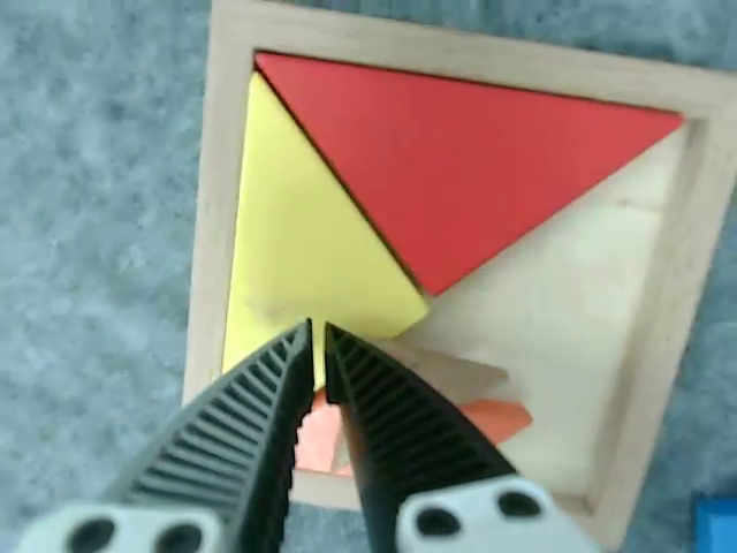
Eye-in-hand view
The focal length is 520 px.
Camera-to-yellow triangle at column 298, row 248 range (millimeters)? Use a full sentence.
Along the camera's viewing axis, the yellow triangle at column 298, row 248 is 124 millimeters out.

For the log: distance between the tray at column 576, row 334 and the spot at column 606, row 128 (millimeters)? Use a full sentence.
The spot at column 606, row 128 lies at a distance from the tray at column 576, row 334 of about 51 millimeters.

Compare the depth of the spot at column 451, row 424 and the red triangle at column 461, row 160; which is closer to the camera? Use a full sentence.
Between the spot at column 451, row 424 and the red triangle at column 461, row 160, the one that comes first in depth is the spot at column 451, row 424.

